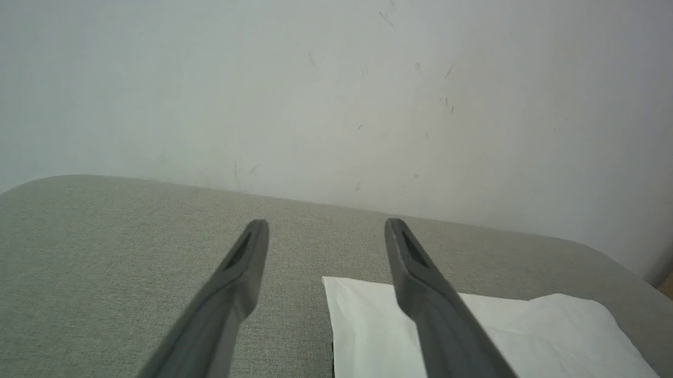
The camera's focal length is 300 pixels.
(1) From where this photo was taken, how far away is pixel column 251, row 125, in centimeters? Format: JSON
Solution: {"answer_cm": 59}
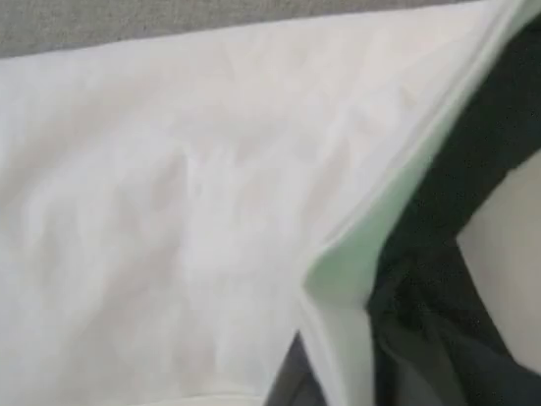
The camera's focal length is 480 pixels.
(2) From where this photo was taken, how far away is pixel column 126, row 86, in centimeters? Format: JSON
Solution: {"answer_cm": 20}
